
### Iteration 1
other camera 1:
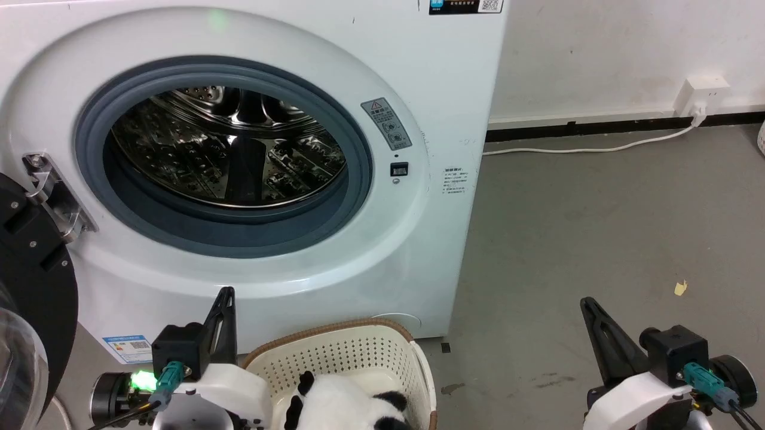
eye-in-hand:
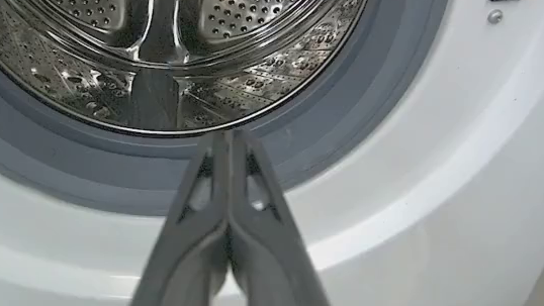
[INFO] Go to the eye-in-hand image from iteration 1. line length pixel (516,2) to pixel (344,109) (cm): 12.5
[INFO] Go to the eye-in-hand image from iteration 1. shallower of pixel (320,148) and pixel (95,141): pixel (320,148)

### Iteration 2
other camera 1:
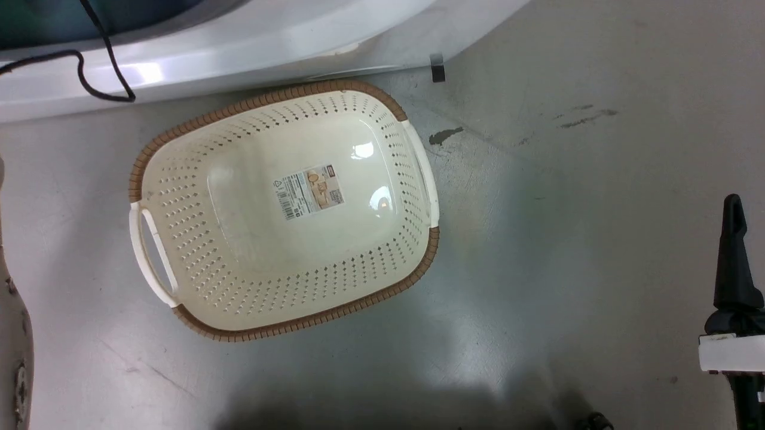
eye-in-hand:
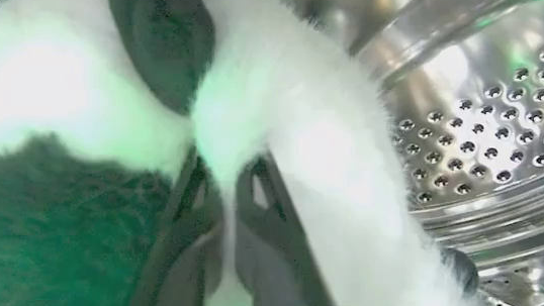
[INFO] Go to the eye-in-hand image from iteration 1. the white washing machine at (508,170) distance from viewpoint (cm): 37.0

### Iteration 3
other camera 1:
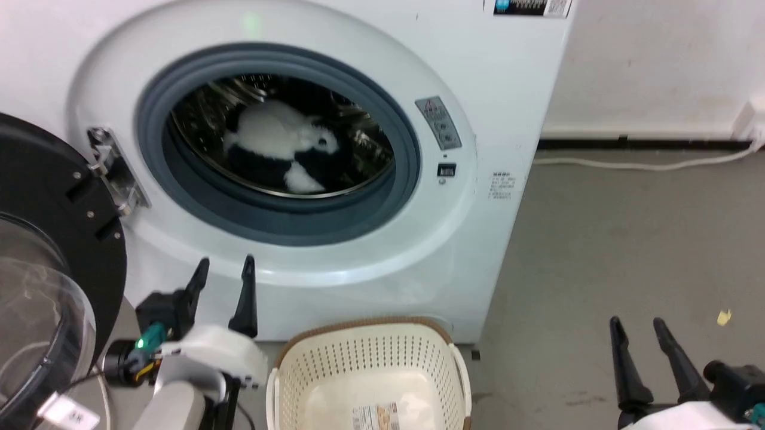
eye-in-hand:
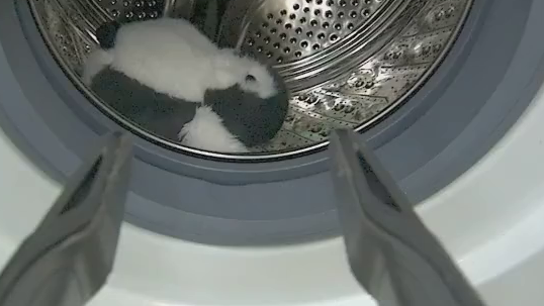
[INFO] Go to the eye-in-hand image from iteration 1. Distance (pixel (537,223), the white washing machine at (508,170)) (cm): 7.8
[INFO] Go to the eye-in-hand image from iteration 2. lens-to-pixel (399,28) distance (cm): 31.0
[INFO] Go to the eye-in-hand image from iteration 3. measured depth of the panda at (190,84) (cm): 47.2
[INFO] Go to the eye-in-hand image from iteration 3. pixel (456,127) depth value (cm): 32.1
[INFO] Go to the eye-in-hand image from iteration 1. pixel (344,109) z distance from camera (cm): 34.9
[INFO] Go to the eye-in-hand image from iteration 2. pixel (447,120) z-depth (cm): 33.9
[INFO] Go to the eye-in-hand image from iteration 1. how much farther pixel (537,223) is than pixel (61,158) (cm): 5.9
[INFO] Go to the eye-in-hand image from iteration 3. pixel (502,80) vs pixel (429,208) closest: pixel (502,80)
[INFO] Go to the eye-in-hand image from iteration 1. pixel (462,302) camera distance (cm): 47.9
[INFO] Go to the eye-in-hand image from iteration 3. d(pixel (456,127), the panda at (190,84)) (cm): 25.3
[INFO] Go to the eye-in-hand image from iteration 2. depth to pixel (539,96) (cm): 32.5
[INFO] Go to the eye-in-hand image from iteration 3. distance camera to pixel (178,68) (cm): 47.1
